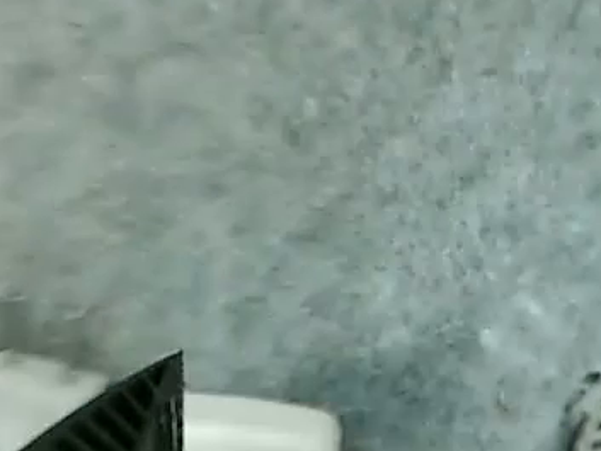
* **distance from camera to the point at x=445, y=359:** 0.144 m
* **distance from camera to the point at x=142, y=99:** 0.149 m
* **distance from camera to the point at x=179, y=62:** 0.148 m
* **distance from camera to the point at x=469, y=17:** 0.142 m
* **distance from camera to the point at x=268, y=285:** 0.148 m
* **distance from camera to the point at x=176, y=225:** 0.149 m
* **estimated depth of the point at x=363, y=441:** 0.147 m
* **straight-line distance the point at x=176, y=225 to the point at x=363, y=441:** 0.055 m
